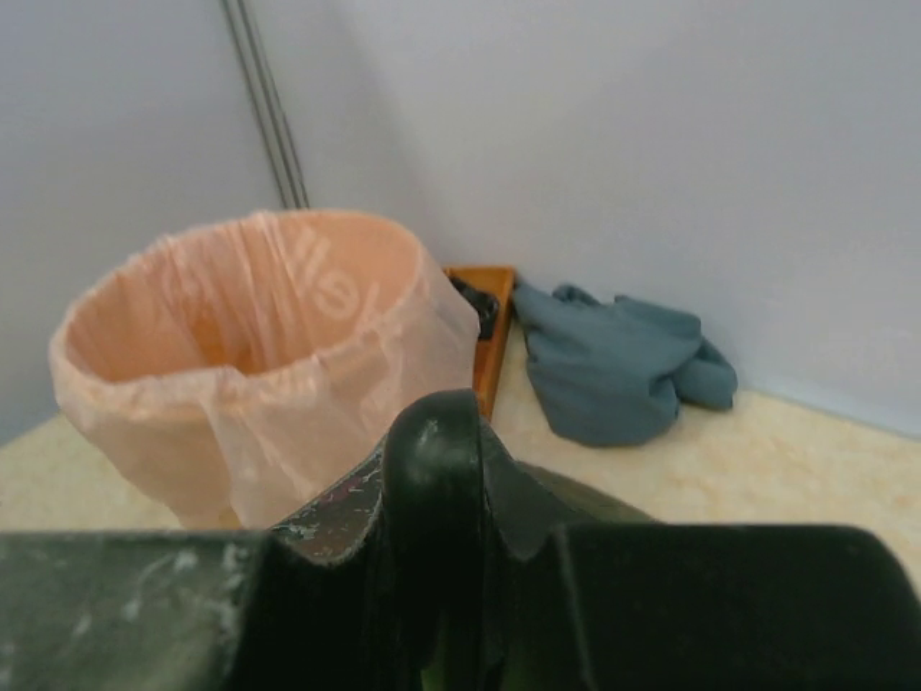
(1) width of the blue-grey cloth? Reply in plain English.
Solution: Roughly 21.1 centimeters.
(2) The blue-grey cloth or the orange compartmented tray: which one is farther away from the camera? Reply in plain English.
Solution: The orange compartmented tray, I'd say.
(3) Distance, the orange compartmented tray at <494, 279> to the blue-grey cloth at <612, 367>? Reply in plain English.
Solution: Estimated: 26.8 centimeters.
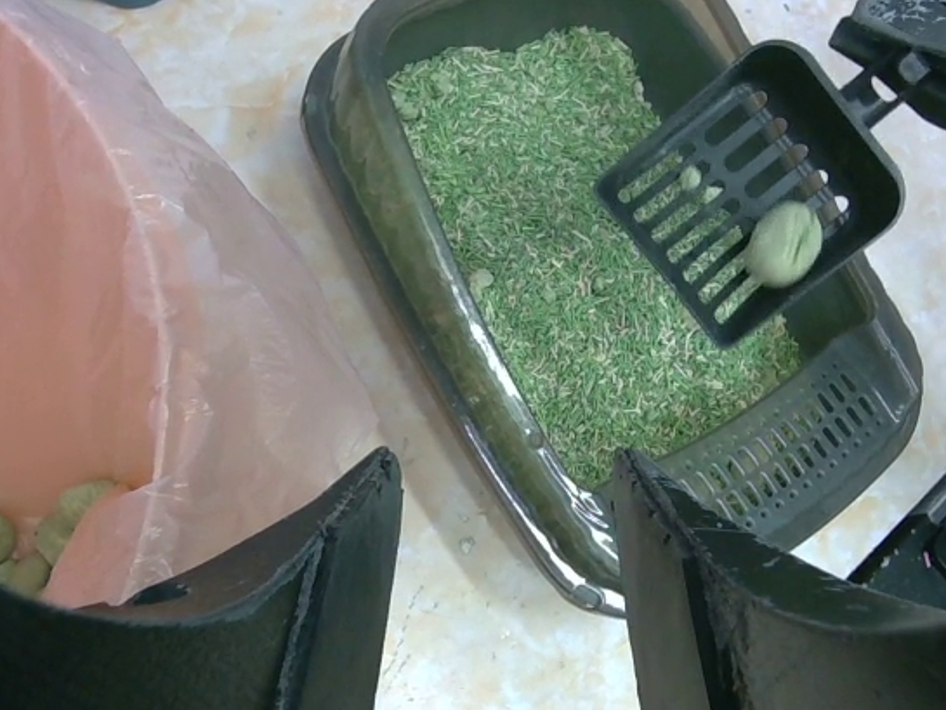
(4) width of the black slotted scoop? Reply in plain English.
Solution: Roughly 12.6 centimeters.
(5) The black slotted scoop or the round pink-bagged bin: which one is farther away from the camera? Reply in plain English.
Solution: The black slotted scoop, I'd say.
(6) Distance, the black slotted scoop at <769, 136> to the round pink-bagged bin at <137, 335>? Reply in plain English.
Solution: Estimated: 28.2 centimeters.
